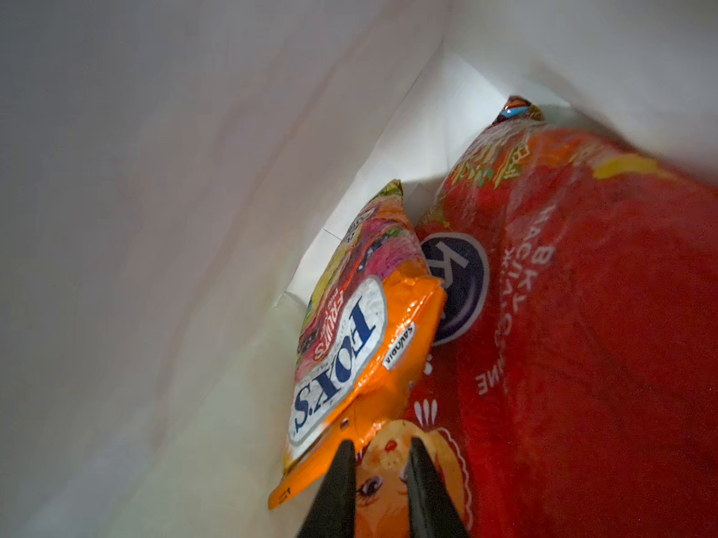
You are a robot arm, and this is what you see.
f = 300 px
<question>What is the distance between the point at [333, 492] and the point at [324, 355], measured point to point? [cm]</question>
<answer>9.7 centimetres</answer>
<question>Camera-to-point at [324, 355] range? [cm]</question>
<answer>16.5 centimetres</answer>
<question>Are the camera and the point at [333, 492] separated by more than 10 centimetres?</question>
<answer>no</answer>
